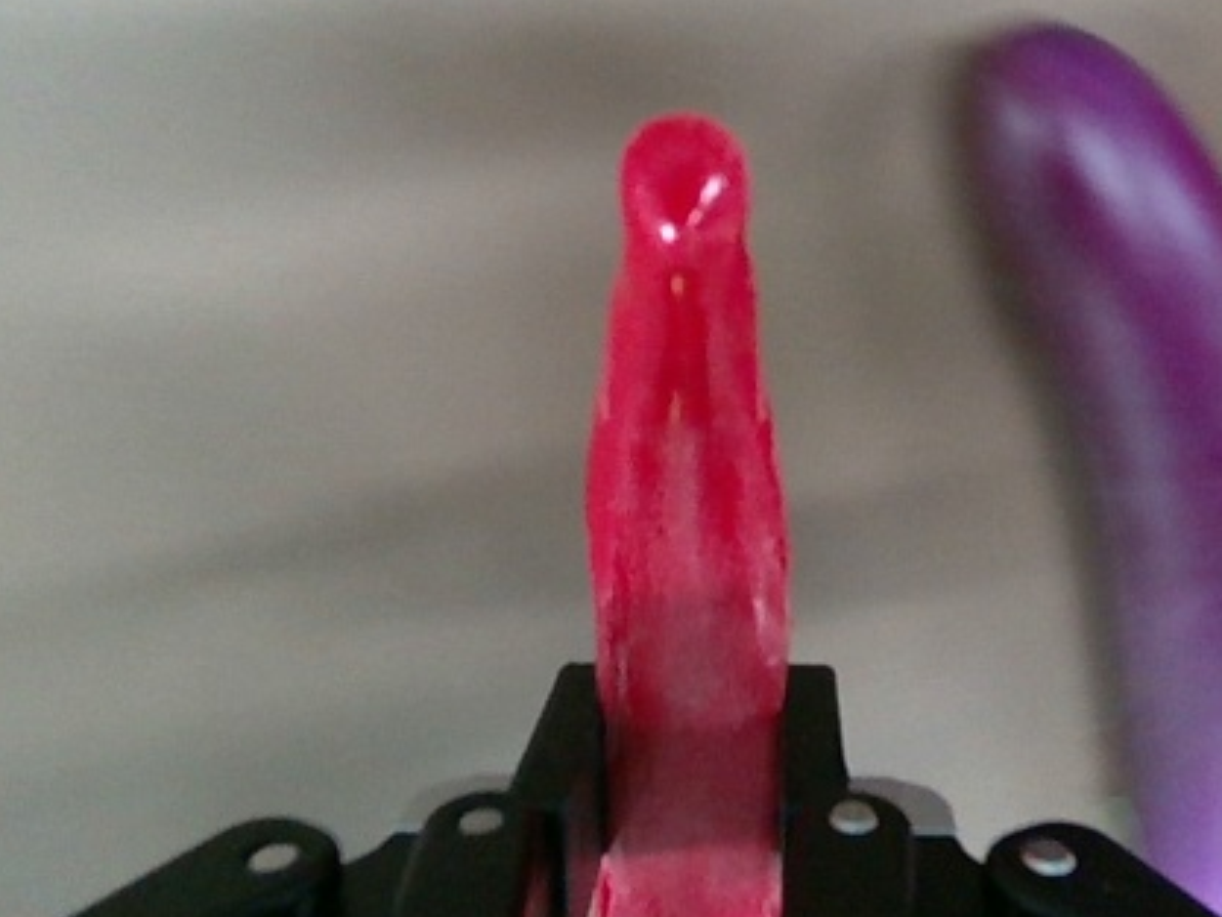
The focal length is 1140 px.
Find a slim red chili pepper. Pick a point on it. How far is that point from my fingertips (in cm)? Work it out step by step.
Where the fingertips would meet: pixel (693, 732), depth ≈ 16.4 cm
Slim red chili pepper: pixel (684, 464), depth ≈ 13.3 cm
Ahead = object depth - fingertip depth = 13.3 - 16.4 = -3.1 cm
Right of the fingertips ≈ 0.1 cm
Down from the fingertips ≈ -4.3 cm
Total distance = √(ahead² + right² + down²) = √((-3.1)² + 0.1² + (-4.3)²) = 5.3 cm
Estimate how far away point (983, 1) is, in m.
0.20
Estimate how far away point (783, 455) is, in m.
0.22
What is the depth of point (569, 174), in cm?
19.5
